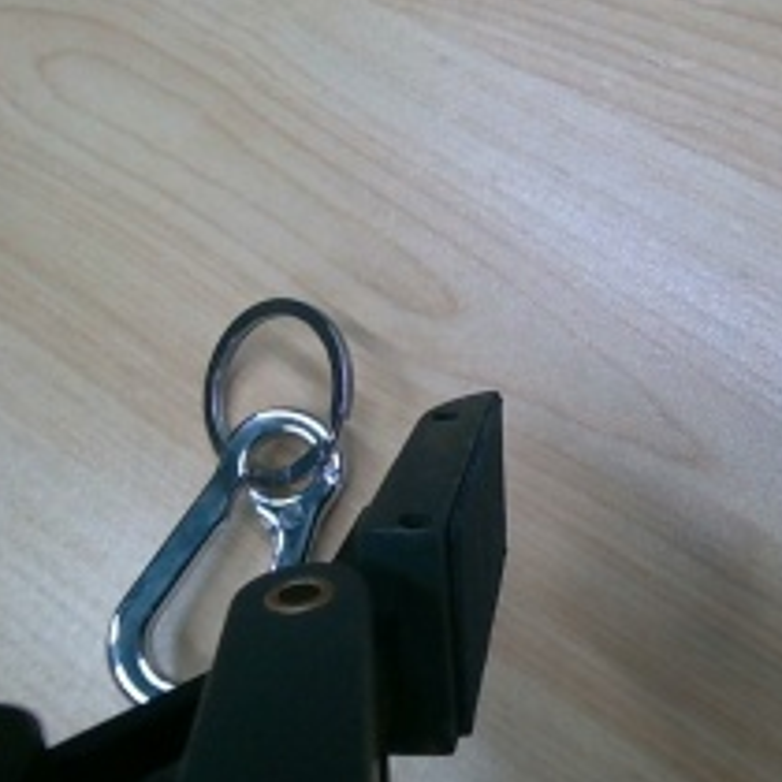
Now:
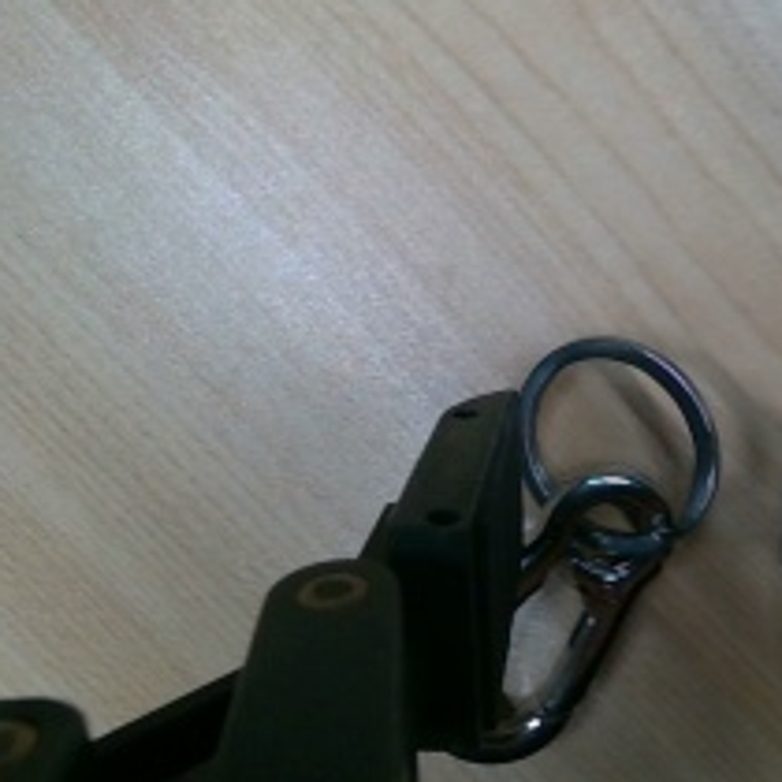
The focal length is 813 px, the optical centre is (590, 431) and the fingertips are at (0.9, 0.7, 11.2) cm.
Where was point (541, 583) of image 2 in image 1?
[226, 516]
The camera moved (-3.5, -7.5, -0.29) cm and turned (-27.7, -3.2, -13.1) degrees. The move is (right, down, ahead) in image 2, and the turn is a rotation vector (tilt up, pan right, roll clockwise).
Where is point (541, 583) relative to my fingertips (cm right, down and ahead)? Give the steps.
Match in image 1: (226, 516)
Lens distortion: small
Corrected for the turn = (226, 516) rotated by (27.7, 3.2, 13.1) degrees = (285, 23)
Shift in y = 23 − 583 = -560 px
Pixels from centre = 23 − 431 = -408 px
Depth = (focal length × move down − pixels from centre × move ahead) ÷ shift = (813 × (-7.5) − (-408) × (-0.29)) ÷ (-560) = (-6097.5 − 118.32) ÷ (-560) = -6215.82 ÷ (-560) = 11.1 cm
Right of the camera = (x − centre x) × depth ÷ focal length = (541 − 590) × 11.1 ÷ 813 = -0.7 cm
Down from the camera = (y − centre y) × depth ÷ focal length = (583 − 431) × 11.1 ÷ 813 = 2.1 cm
From the fingertips = (right, down, depth) − fingertips = (-0.7, 2.1, 11.1) − (0.9, 0.7, 11.2) = (-1.6, 1.4, -0.1) cm
Would closing now pinch that exact spot? maybe
